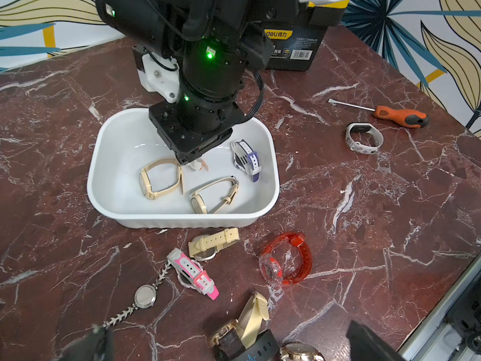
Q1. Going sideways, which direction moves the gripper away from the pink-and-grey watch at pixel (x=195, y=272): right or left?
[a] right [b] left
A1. [a] right

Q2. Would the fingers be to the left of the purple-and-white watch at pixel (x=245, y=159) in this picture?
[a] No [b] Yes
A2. [b] Yes

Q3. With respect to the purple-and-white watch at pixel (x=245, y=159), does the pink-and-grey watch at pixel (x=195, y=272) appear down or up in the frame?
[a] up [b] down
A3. [b] down

